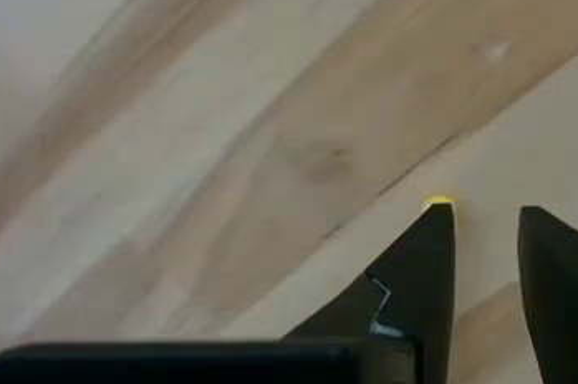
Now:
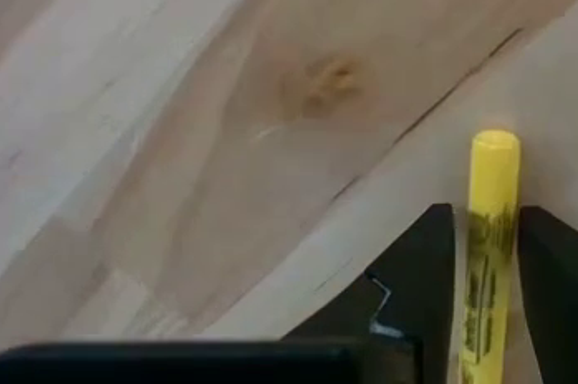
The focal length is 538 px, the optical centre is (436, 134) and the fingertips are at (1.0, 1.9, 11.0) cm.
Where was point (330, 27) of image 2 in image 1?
[329, 124]
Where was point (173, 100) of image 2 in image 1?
[214, 167]
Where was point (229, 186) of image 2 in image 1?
[251, 225]
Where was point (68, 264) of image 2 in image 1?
[130, 272]
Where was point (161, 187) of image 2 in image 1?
[203, 223]
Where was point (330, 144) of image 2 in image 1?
[326, 200]
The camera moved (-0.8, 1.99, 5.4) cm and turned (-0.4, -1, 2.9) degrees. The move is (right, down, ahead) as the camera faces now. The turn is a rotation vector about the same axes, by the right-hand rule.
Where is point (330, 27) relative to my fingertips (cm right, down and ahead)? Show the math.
Same point in image 1: (329, 124)
Lens distortion: small
Without the rotation = (329, 124) rotated by (0.4, 1, -2.9) degrees = (338, 125)
Parallax in y = 125 - 27 = 98 px
Pixels from centre = 125 - 134 = -9 px
Depth = (focal length × move down - pixels from centre × move ahead) / parallax = (538 × 1.99 - (-9) × 5.4) / 98 = (1070.62 - (-48.6)) / 98 = 1119.22 / 98 = 11.4 cm
Right of the camera = (x - centre x) × depth / focal length = (330 - 436) × 11.4 / 538 = -2.2 cm
Down from the camera = (y - centre y) × depth / focal length = (27 - 134) × 11.4 / 538 = -2.3 cm
Offset = (right, down, depth) - fingertips = (-2.2, -2.3, 11.4) - (1.0, 1.9, 11.0) = (-3.2, -4.2, 0.4) cm
If I closed now, would that point be between the fingertips? no
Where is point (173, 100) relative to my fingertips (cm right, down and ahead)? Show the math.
Same point in image 1: (214, 167)
Lens distortion: small
Without the rotation = (214, 167) rotated by (0.4, 1, -2.9) degrees = (227, 174)
Parallax in y = 174 - 100 = 74 px
Pixels from centre = 174 - 134 = 40 px
Depth = (focal length × move down - pixels from centre × move ahead) / parallax = (538 × 1.99 - 40 × 5.4) / 74 = (1070.62 - 216) / 74 = 854.62 / 74 = 11.5 cm
Right of the camera = (x - centre x) × depth / focal length = (173 - 436) × 11.5 / 538 = -5.6 cm
Down from the camera = (y - centre y) × depth / focal length = (100 - 134) × 11.5 / 538 = -0.7 cm
Offset = (right, down, depth) - fingertips = (-5.6, -0.7, 11.5) - (1.0, 1.9, 11.0) = (-6.6, -2.6, 0.5) cm
If I closed now, would that point be between the fingertips? no
